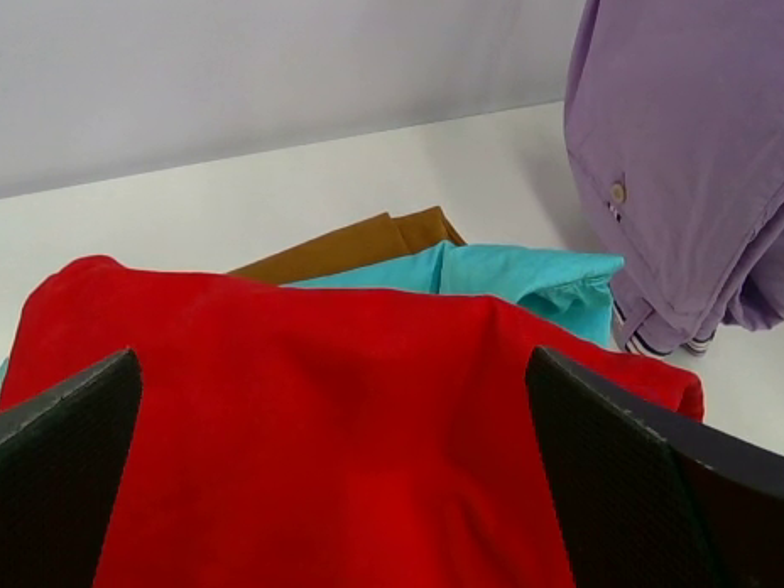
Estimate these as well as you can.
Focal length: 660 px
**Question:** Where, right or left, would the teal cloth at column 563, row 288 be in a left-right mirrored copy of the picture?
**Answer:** Left

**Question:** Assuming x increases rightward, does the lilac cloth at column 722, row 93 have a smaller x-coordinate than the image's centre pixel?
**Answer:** No

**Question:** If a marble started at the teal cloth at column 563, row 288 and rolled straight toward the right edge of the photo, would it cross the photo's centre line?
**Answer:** No

